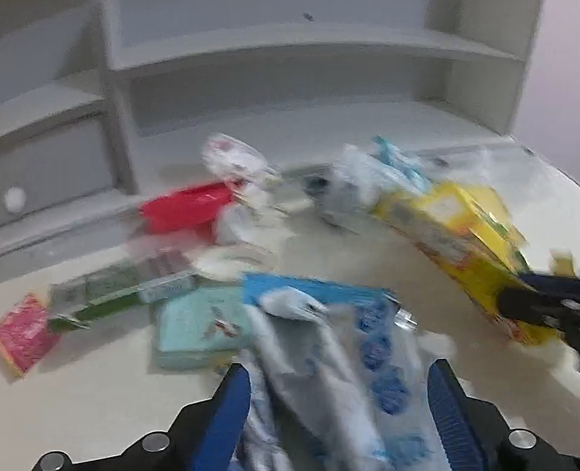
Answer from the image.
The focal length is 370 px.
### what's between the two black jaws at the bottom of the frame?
A blue and white packet

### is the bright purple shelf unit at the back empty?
The shelf unit is white, not purple

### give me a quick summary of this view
Assorted packets, wrappers and small boxes lie on a pale surface in front of a shelf unit, with black gripper parts at the bottom and right edges.

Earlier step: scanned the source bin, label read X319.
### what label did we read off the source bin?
X319

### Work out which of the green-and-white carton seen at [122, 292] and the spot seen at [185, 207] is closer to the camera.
Going with the green-and-white carton.

